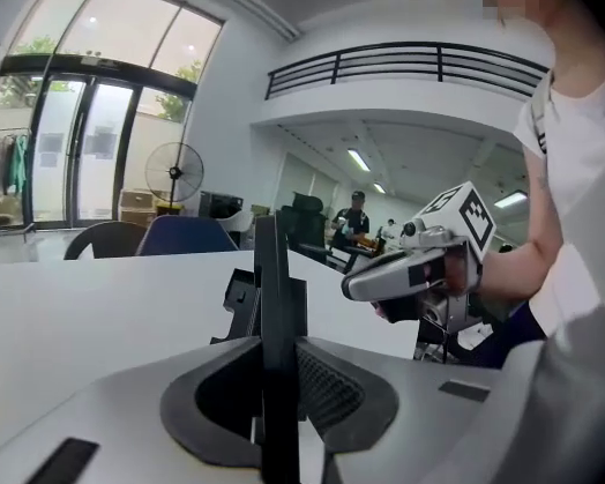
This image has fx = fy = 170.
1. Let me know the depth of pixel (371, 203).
558.8 cm.
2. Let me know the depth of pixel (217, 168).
299.8 cm.
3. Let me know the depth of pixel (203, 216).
244.8 cm.
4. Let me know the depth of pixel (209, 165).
285.8 cm.
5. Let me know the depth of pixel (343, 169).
565.7 cm.
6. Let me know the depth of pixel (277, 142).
389.3 cm.
